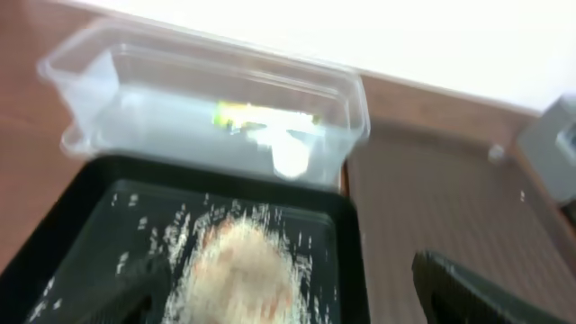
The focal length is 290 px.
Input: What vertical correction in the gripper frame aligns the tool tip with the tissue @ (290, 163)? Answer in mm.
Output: down by 71 millimeters
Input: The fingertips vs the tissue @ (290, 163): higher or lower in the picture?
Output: lower
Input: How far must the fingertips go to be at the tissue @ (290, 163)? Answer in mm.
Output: ~230 millimeters
